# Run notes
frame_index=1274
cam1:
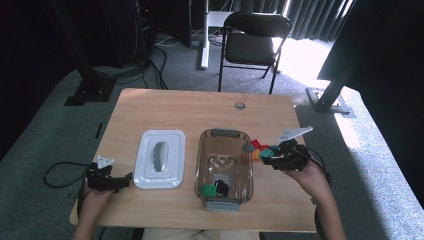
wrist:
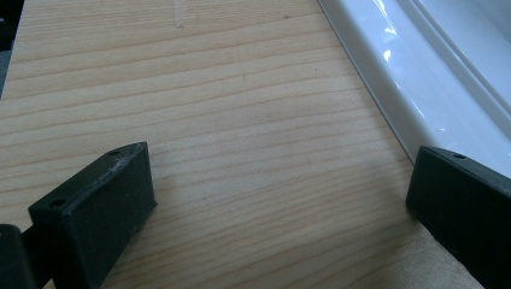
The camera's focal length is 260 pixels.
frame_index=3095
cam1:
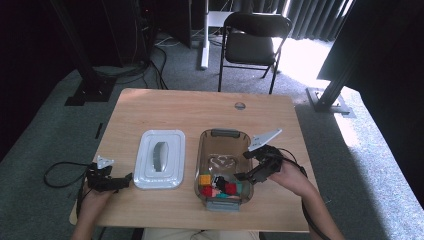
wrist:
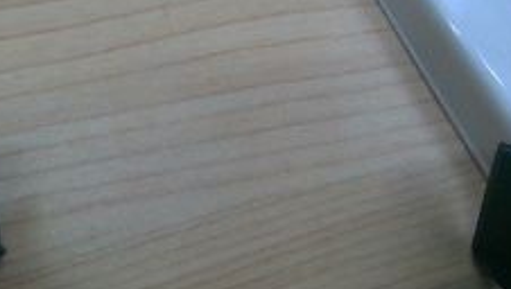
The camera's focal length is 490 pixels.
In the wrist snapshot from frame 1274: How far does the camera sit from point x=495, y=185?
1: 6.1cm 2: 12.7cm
1
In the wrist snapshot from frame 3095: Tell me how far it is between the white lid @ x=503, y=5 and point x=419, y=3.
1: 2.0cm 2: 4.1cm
1
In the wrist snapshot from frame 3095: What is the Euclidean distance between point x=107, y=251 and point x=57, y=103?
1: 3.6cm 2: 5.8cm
1
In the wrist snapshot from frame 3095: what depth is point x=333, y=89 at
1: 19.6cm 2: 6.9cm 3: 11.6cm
3
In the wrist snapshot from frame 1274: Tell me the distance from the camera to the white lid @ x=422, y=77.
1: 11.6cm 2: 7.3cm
1
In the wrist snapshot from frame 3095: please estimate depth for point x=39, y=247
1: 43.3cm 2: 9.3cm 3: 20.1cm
2
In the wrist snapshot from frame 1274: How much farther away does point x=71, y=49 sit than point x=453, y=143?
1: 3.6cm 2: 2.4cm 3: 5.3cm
2
